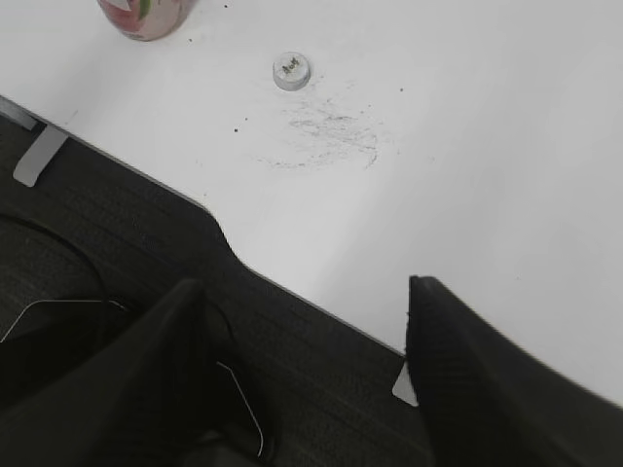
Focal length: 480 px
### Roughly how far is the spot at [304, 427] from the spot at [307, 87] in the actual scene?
87.7 centimetres

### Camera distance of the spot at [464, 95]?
39.0 centimetres

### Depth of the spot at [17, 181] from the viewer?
122.9 centimetres

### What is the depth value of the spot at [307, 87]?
39.2 centimetres

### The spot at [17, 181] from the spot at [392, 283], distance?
120.9 centimetres

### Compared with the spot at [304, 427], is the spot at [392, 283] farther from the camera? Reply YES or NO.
NO

